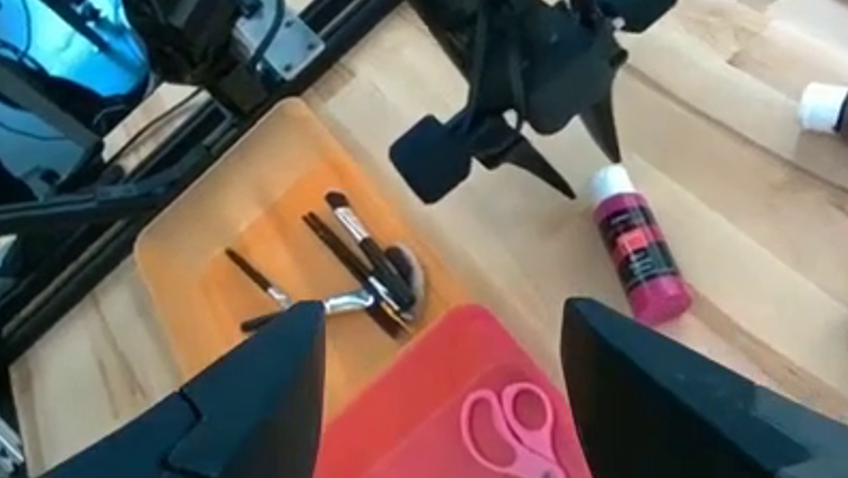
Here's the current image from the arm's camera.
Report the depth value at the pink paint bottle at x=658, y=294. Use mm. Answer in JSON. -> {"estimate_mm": 386}
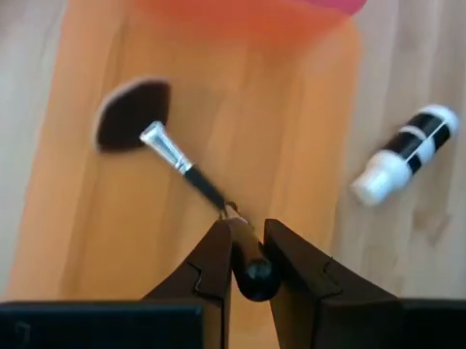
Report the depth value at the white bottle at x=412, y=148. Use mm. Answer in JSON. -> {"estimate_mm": 251}
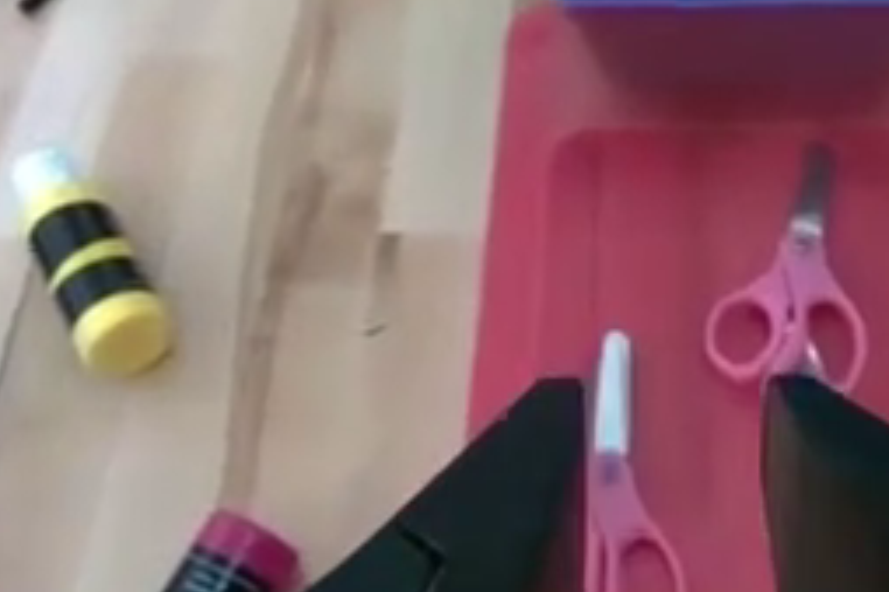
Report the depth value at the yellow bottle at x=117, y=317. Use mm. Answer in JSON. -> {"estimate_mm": 408}
